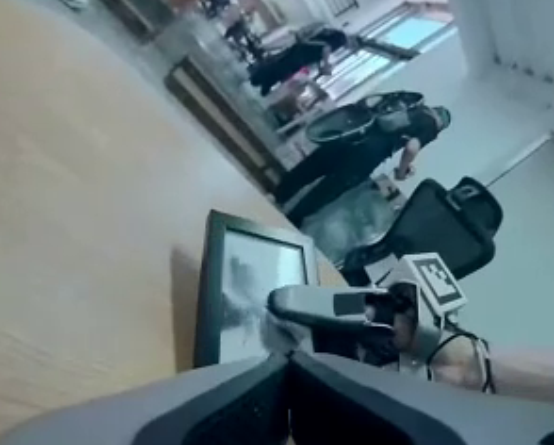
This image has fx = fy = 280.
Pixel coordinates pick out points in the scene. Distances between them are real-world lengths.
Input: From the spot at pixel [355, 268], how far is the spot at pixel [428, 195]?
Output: ~0.51 meters.
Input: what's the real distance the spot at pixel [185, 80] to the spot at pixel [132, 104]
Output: ~1.96 meters.
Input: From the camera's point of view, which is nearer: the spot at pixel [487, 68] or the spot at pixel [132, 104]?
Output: The spot at pixel [132, 104].
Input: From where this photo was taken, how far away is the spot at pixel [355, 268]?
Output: ~1.40 meters.
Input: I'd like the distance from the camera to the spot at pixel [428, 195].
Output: ~1.26 meters.
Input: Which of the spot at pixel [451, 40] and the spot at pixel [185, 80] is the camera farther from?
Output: The spot at pixel [451, 40].
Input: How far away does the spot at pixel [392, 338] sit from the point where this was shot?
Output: ~0.23 meters.
